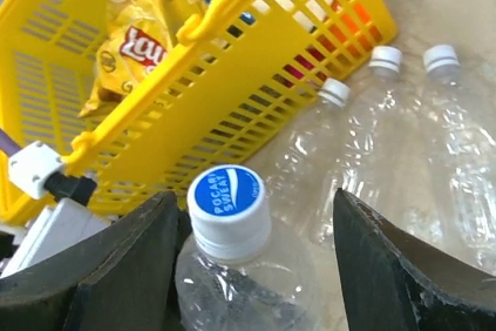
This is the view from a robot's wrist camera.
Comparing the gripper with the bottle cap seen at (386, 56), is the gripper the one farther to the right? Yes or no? No.
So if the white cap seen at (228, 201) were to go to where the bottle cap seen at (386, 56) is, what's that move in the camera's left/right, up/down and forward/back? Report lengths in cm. right: 14.2, up: 10.8 and forward: 29.9
